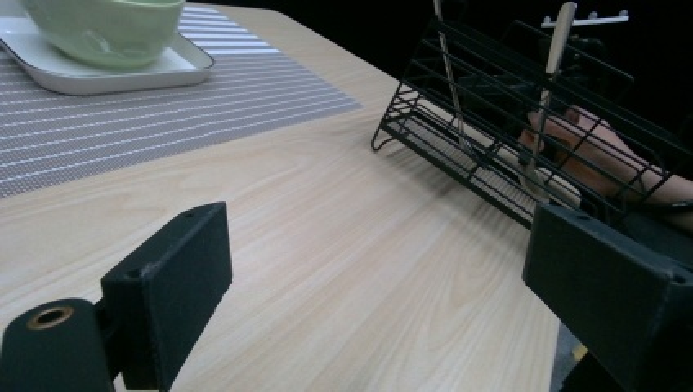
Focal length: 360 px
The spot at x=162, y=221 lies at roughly 8.1 inches from the camera.
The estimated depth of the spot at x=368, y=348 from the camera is 7.4 inches.
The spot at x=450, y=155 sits 15.6 inches from the camera.
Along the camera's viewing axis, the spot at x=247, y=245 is 8.4 inches out.
